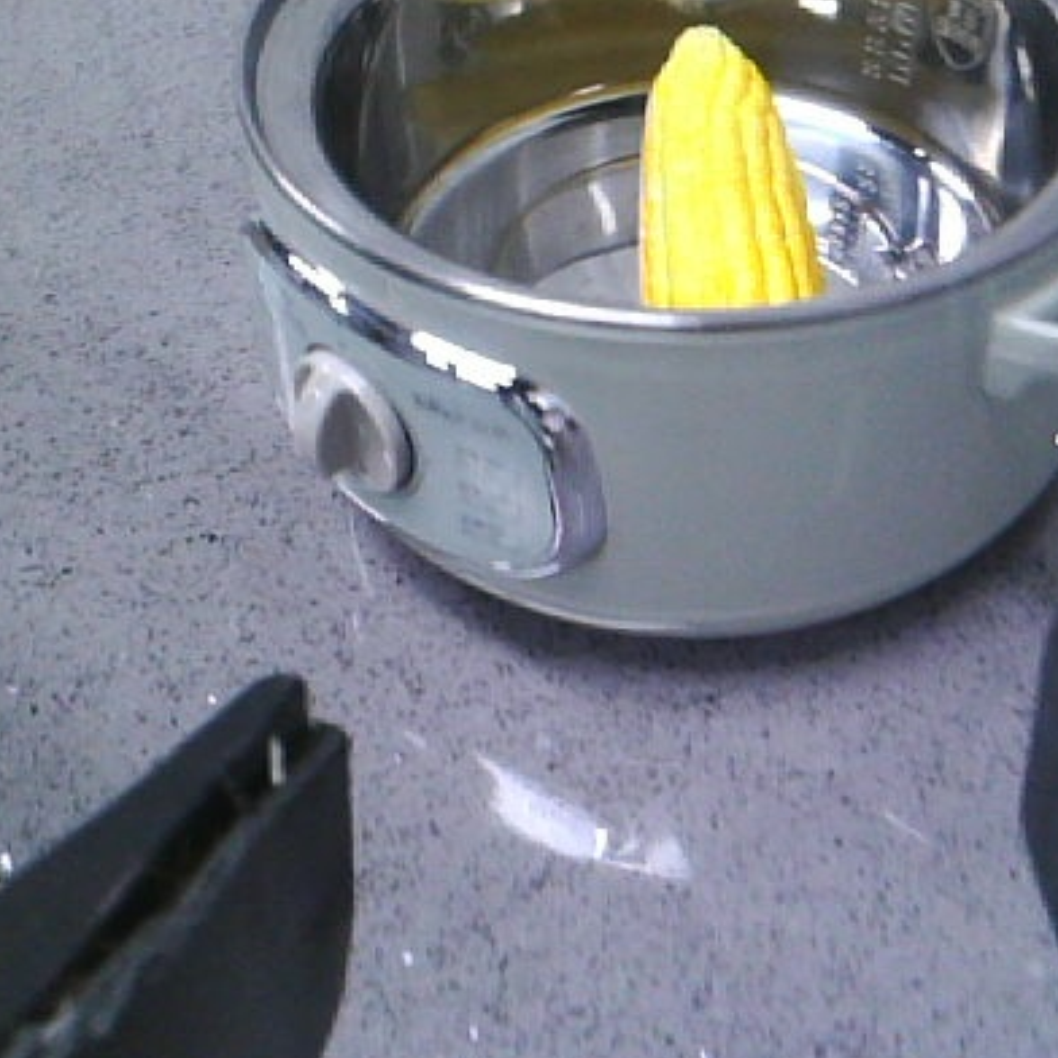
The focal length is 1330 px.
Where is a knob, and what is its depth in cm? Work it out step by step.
Location: (346, 427)
Opposite edges: (294, 376), (403, 485)
Apparent span = √((403 - 294)² + (485 - 376)²) = 154 px
Physical span ≈ 3.8 cm
Depth = focal length × physical span / apparent span = 1330 × 3.8 / 154 = 32.8 cm
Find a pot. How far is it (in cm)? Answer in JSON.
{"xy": [635, 468], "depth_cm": 30.0}
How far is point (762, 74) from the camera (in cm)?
44.9
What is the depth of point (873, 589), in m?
0.347
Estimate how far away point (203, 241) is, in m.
0.512
